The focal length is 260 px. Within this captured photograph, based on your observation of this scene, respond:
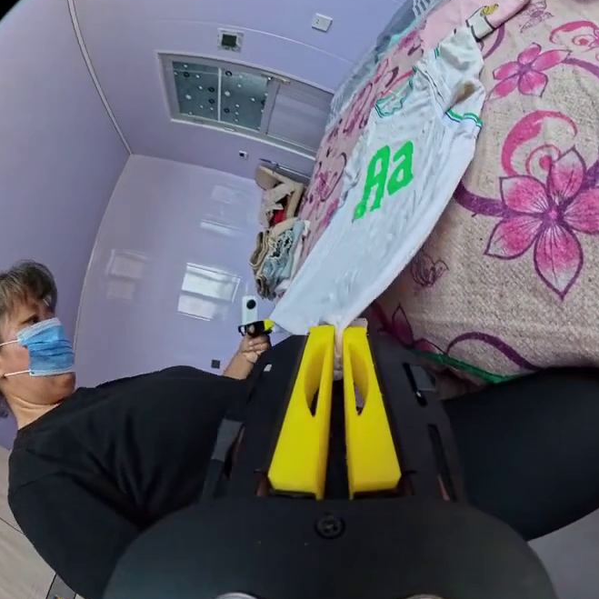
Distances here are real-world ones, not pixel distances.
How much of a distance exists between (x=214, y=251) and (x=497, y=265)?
3.105m

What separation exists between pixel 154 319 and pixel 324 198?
2.622 meters

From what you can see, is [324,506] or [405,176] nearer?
[324,506]

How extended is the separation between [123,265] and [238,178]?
68.89 inches

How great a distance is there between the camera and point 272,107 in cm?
187.7

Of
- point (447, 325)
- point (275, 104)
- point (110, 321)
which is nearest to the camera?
point (447, 325)

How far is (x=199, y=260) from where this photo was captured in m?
2.954

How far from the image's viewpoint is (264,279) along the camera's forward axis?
43.27 inches

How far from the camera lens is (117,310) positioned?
2679 mm

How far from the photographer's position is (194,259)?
9.645ft

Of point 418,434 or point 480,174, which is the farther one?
point 480,174

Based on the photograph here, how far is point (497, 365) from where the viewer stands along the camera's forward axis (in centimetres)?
20.3

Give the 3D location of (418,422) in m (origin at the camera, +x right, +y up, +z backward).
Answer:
(0.035, -0.036, -0.065)

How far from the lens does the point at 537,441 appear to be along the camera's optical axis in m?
0.122

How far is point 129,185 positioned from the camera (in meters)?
2.748

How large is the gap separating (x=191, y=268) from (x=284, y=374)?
3.138 meters

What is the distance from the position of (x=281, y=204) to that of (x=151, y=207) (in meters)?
1.616

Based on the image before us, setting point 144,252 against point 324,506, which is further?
point 144,252

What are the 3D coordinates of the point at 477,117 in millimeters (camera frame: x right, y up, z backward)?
(215, 244, -233)

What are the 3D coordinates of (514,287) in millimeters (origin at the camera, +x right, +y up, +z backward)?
(193, 16, -181)

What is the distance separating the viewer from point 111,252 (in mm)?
2685

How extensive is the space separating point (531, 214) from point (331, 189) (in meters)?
0.825

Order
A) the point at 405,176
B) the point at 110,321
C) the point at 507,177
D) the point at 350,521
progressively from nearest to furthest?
the point at 350,521
the point at 507,177
the point at 405,176
the point at 110,321
